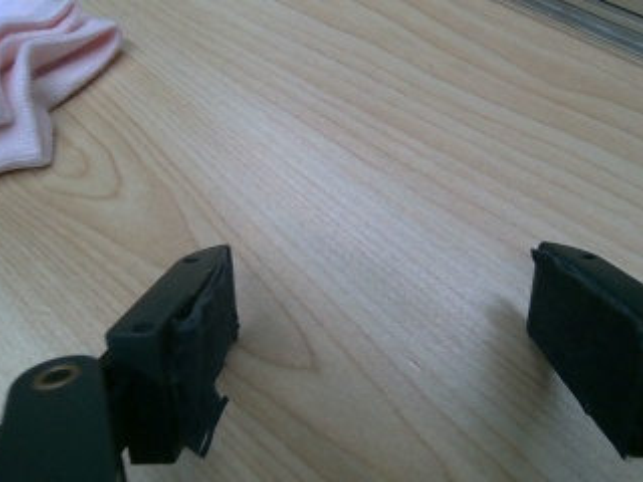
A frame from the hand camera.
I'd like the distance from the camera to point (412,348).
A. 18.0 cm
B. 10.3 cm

B

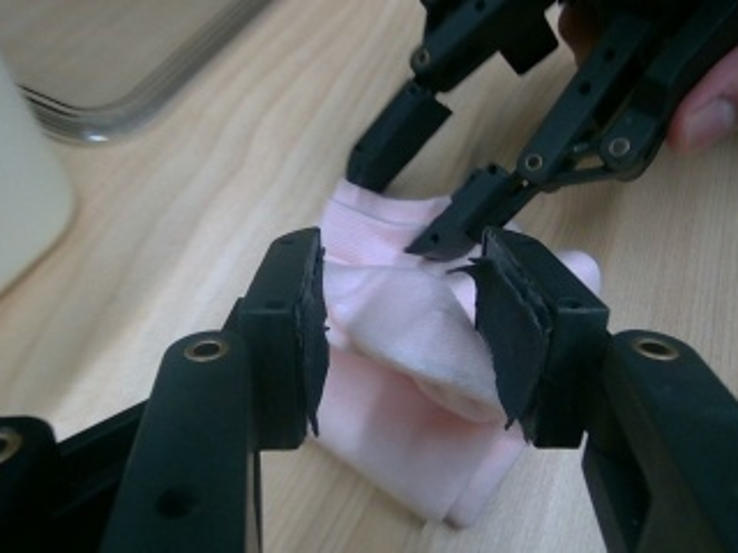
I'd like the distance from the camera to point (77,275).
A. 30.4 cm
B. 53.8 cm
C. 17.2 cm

C

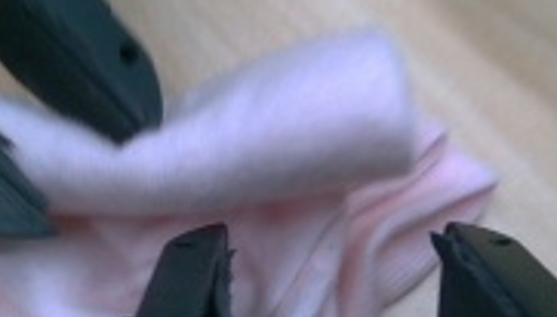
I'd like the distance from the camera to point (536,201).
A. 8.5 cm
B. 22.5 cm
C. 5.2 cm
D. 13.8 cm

D

